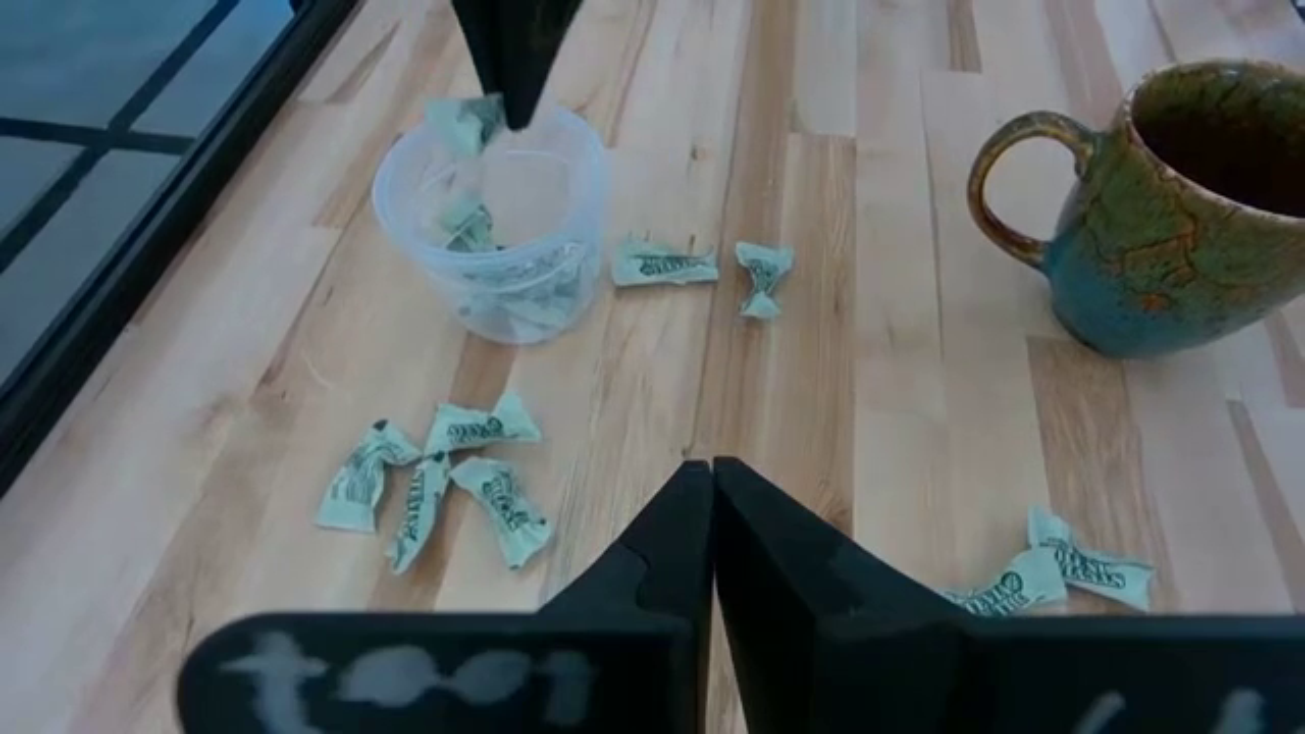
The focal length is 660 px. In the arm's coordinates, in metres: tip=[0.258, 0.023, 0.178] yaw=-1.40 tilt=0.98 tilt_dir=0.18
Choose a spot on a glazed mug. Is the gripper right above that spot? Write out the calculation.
Glazed mug: at (1171, 261)
Going straight down, the gripper lands at: (693, 697)
Error right in the picture ≈ 0.194 m
Error up in the picture ≈ 0.142 m
Picture right, in the arm's axes = (cos(yaw), sin(yaw)) = (cos(-1.40), sin(-1.40)) = (0.170, -0.985)
Picture up, in the arm's axes = (-sin(yaw), cos(yaw)) = (0.985, 0.170)
Move = error right × picture right + error up × picture up = 0.194 × (0.170, -0.985) + 0.142 × (0.985, 0.170) = (0.173, -0.167) m
Goal = tip + move = (0.258, 0.023) + (0.173, -0.167) = (0.431, -0.144) m
Distance to move = √(0.173² + (-0.167)²) = 0.240 m
Lined up (within 0.02 m)? 0.240 ≥ 0.02, so no
